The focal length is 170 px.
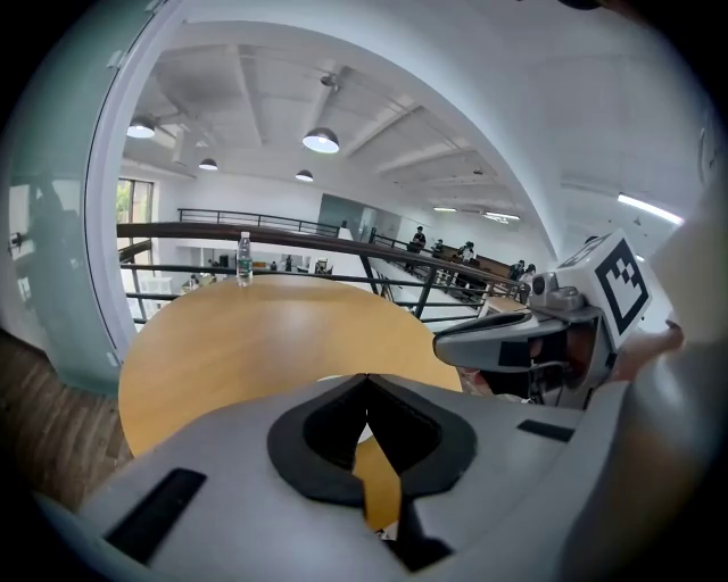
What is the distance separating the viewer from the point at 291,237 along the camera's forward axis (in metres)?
0.826

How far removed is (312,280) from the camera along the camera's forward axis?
0.897 meters

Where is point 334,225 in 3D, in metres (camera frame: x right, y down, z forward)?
(-1.143, -2.444, 6.456)

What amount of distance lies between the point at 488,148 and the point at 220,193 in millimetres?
7000

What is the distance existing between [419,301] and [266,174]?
252.85 inches

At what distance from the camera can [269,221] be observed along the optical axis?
5.447m

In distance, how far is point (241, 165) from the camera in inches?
165.02

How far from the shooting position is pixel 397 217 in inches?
270.16

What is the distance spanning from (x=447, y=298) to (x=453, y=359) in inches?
163.64

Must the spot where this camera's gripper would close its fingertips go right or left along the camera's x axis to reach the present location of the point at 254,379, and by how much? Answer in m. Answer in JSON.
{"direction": "left", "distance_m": 0.237}

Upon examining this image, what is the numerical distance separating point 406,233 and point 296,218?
449.9 centimetres

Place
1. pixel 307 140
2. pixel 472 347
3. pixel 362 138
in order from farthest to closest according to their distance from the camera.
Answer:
pixel 362 138
pixel 307 140
pixel 472 347

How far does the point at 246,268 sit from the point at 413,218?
25.233 feet

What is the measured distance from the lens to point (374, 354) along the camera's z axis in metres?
0.470

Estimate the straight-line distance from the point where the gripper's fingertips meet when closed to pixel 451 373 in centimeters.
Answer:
46.4

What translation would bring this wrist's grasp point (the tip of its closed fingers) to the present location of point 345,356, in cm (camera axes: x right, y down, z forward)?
(-5.8, 13.1, 32.4)

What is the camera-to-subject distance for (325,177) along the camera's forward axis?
5.513 meters

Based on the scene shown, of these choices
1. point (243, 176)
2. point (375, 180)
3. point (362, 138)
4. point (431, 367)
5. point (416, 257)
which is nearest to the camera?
point (431, 367)

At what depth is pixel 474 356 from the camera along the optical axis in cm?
11.5

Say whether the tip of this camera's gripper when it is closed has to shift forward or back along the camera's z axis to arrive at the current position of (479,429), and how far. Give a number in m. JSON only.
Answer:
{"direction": "back", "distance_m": 0.069}

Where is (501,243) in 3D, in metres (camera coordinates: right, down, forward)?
(4.676, -1.494, 4.824)

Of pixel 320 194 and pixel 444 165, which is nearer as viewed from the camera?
pixel 444 165

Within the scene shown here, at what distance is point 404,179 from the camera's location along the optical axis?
5803 mm

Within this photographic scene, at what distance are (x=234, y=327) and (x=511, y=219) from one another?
7195 millimetres

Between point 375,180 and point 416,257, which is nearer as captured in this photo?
point 416,257

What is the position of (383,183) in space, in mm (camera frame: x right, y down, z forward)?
(805, -4219, 6272)

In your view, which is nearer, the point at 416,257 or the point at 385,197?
the point at 416,257
